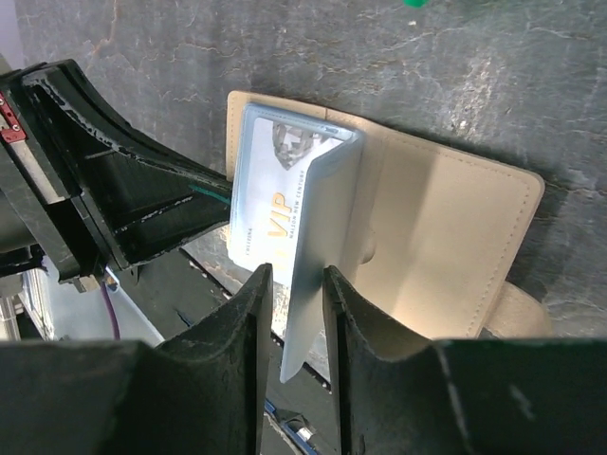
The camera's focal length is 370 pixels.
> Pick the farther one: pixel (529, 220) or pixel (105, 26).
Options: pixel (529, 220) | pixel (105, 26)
pixel (105, 26)
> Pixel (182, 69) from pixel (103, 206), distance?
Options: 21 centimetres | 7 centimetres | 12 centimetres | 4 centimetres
12 centimetres
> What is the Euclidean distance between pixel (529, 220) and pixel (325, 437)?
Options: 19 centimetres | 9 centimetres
19 centimetres
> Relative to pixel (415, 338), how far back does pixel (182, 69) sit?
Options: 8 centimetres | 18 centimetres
18 centimetres
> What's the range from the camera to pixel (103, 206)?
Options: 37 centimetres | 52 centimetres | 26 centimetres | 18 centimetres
18 centimetres
